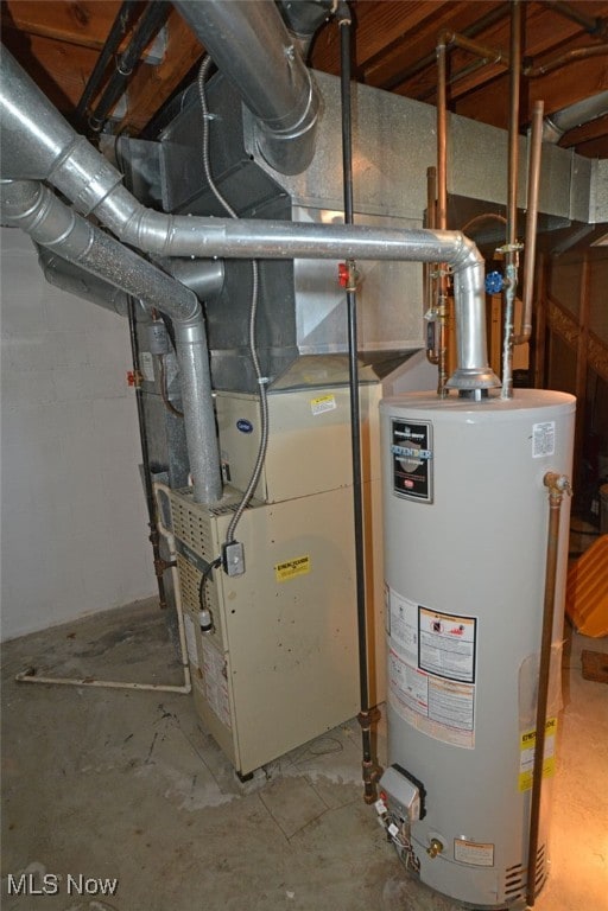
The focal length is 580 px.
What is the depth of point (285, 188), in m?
1.552
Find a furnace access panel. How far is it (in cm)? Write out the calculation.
Position in the image: (271, 620)
Endpoints: (268, 504), (273, 758)
Apparent span = sqrt((273 - 268)^2 + (758 - 504)^2) = 254 px
True span ≈ 86.5 cm
Depth = focal length * true span / apparent span = 580 * 86.5 / 254 = 197.5 cm
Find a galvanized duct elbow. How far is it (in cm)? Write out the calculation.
Position in the image: (470, 320)
Endpoints: (462, 234), (474, 393)
Apparent span = sqrt((474 - 462)^2 + (393 - 234)^2) = 159 px
True span ≈ 38.7 cm
Depth = focal length * true span / apparent span = 580 * 38.7 / 159 = 141.2 cm
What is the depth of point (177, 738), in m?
2.203
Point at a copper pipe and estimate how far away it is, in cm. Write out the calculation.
Position in the image: (544, 667)
Endpoints: (530, 905), (558, 475)
Apparent span = sqrt((558 - 530)^2 + (905 - 475)^2) = 431 px
True span ≈ 98.2 cm
Depth = focal length * true span / apparent span = 580 * 98.2 / 431 = 132.1 cm
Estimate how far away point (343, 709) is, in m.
2.190
